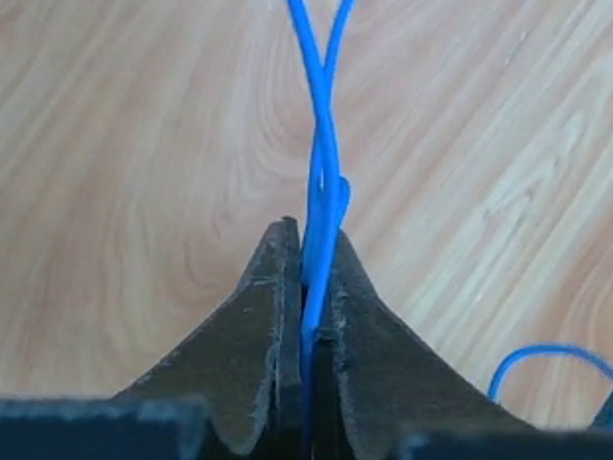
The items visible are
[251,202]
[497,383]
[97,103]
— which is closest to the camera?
[97,103]

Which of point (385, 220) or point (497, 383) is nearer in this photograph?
point (385, 220)

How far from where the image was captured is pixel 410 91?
11.20 inches

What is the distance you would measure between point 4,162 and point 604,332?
0.740 ft

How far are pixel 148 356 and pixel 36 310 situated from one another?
38 mm

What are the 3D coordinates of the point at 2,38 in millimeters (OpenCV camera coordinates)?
(-88, -56, 243)

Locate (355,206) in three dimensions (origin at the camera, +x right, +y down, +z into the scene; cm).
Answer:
(1.7, -0.8, 28.8)

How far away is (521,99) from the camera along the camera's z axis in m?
0.30

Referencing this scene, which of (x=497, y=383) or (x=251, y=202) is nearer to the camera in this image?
(x=251, y=202)

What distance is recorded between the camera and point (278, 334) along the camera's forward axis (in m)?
0.10

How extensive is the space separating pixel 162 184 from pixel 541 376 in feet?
0.53

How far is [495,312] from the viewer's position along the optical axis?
31.3cm

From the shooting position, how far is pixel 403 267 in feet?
0.98

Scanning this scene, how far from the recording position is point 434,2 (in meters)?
0.28

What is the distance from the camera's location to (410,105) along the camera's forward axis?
285 millimetres

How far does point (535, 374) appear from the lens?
32.5cm

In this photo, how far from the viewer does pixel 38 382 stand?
27.0 cm

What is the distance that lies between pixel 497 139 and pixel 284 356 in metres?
0.22

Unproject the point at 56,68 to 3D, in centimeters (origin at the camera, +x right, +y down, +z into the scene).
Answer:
(-7.4, -4.8, 25.0)

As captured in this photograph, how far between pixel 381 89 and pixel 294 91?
3.0cm

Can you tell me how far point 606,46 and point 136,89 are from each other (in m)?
0.17

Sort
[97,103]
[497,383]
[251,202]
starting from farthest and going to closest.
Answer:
[497,383]
[251,202]
[97,103]

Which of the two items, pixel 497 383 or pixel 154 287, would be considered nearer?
pixel 154 287
